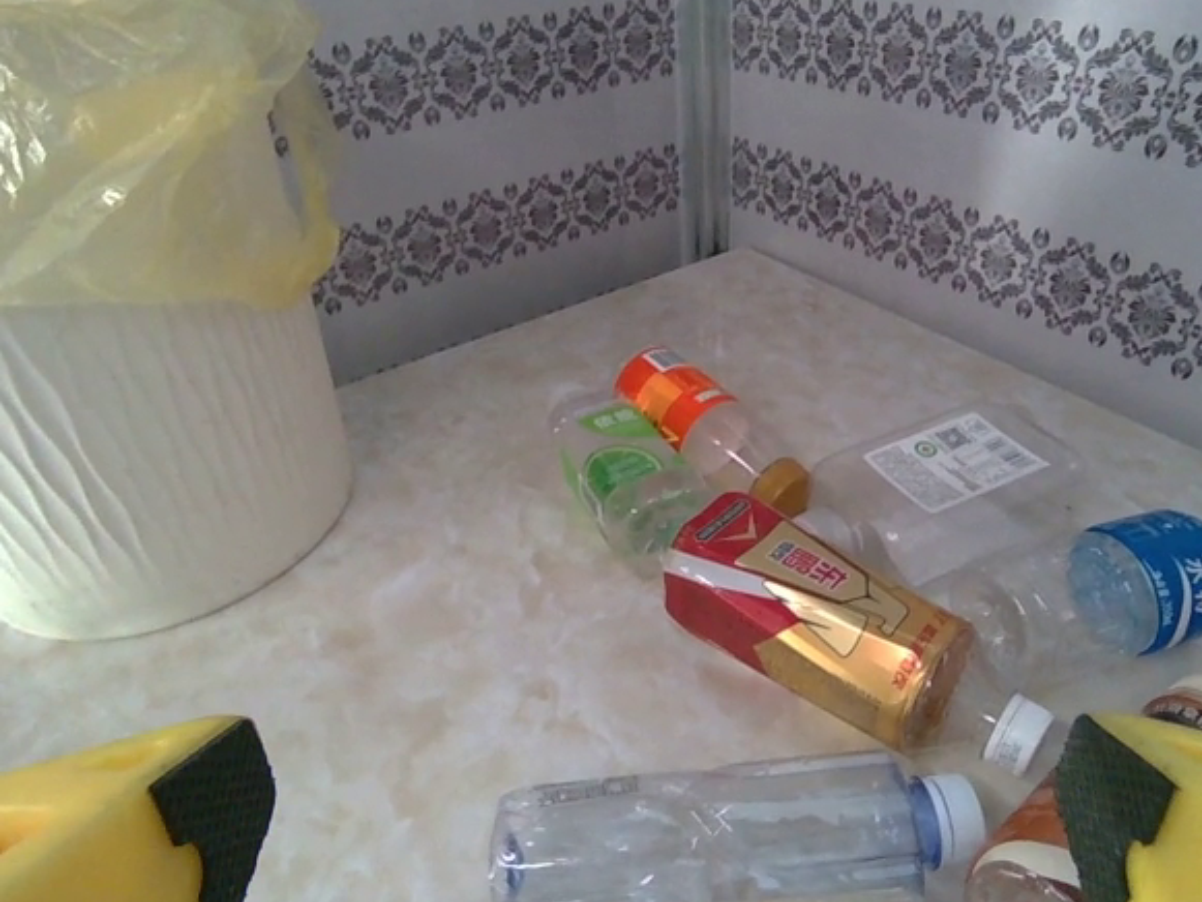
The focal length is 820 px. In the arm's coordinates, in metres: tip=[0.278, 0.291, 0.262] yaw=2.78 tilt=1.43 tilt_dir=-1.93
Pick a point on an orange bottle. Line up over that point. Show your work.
Orange bottle: pixel (685, 404)
Spot straight below the gripper: below the picture
Gap right in the picture ~ 0.007 m
Gap up in the picture ~ 0.382 m
Picture right, in the arm's axes = (cos(yaw), sin(yaw)) = (cos(2.78), sin(2.78)) = (-0.935, 0.354)
Picture up, in the arm's axes = (-sin(yaw), cos(yaw)) = (-0.354, -0.935)
Move = gap right * picture right + gap up * picture up = 0.007 * (-0.935, 0.354) + 0.382 * (-0.354, -0.935) = (-0.142, -0.355) m
Target = tip + move = (0.278, 0.291) + (-0.142, -0.355) = (0.136, -0.064) m
Length of the move = sqrt((-0.142)**2 + (-0.355)**2) = 0.382 m
Lined up to begin with (within 0.02 m)? 0.382 >= 0.02, so no
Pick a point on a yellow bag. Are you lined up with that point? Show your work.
Yellow bag: pixel (145, 131)
Spot straight below the gripper: below the picture
Gap right in the picture ~ -0.202 m
Gap up in the picture ~ 0.276 m
Picture right, in the arm's axes = (cos(yaw), sin(yaw)) = (cos(2.78), sin(2.78)) = (-0.935, 0.354)
Picture up, in the arm's axes = (-sin(yaw), cos(yaw)) = (-0.354, -0.935)
Move = gap right * picture right + gap up * picture up = -0.202 * (-0.935, 0.354) + 0.276 * (-0.354, -0.935) = (0.091, -0.330) m
Target = tip + move = (0.278, 0.291) + (0.091, -0.330) = (0.369, -0.039) m
Length of the move = sqrt(0.091**2 + (-0.330)**2) = 0.342 m
Lined up (within 0.02 m)? 0.342 >= 0.02, so no
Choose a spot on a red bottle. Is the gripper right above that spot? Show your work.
Red bottle: pixel (816, 617)
Spot straight below the gripper: below the picture
Gap right in the picture ~ 0.059 m
Gap up in the picture ~ 0.199 m
Picture right, in the arm's axes = (cos(yaw), sin(yaw)) = (cos(2.78), sin(2.78)) = (-0.935, 0.354)
Picture up, in the arm's axes = (-sin(yaw), cos(yaw)) = (-0.354, -0.935)
Move = gap right * picture right + gap up * picture up = 0.059 * (-0.935, 0.354) + 0.199 * (-0.354, -0.935) = (-0.126, -0.165) m
Target = tip + move = (0.278, 0.291) + (-0.126, -0.165) = (0.152, 0.126) m
Length of the move = sqrt((-0.126)**2 + (-0.165)**2) = 0.208 m
Lined up (within 0.02 m)? 0.208 >= 0.02, so no
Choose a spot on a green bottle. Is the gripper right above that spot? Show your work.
Green bottle: pixel (621, 478)
Spot straight below the gripper: below the picture
Gap right in the picture ~ -0.030 m
Gap up in the picture ~ 0.309 m
Picture right, in the arm's axes = (cos(yaw), sin(yaw)) = (cos(2.78), sin(2.78)) = (-0.935, 0.354)
Picture up, in the arm's axes = (-sin(yaw), cos(yaw)) = (-0.354, -0.935)
Move = gap right * picture right + gap up * picture up = -0.030 * (-0.935, 0.354) + 0.309 * (-0.354, -0.935) = (-0.081, -0.300) m
Target = tip + move = (0.278, 0.291) + (-0.081, -0.300) = (0.197, -0.009) m
Length of the move = sqrt((-0.081)**2 + (-0.300)**2) = 0.311 m
Lined up (within 0.02 m)? 0.311 >= 0.02, so no
